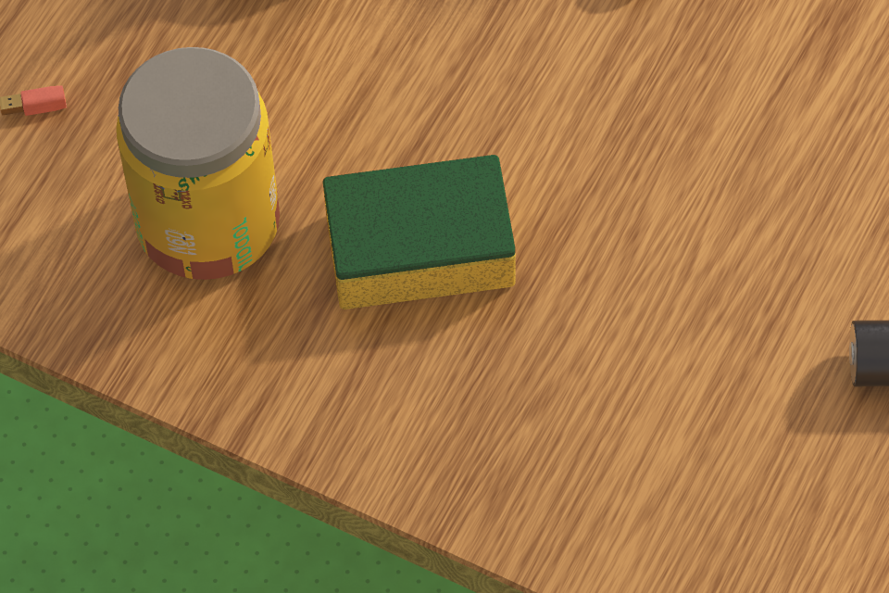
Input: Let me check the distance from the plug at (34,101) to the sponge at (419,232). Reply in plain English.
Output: Somewhere around 0.23 m.
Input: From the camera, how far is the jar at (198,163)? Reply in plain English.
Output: 1.55 m.
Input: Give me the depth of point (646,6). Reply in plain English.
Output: 1.72 m from the camera.
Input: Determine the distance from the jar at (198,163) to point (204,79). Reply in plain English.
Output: Roughly 0.05 m in a straight line.
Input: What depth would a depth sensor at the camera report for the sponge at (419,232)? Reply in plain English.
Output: The sponge at (419,232) sits about 1.61 m away.
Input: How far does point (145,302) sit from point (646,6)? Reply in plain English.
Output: roughly 0.32 m
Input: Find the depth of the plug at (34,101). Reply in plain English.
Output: Roughly 1.68 m.
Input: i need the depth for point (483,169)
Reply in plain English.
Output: Depth: 1.63 m.
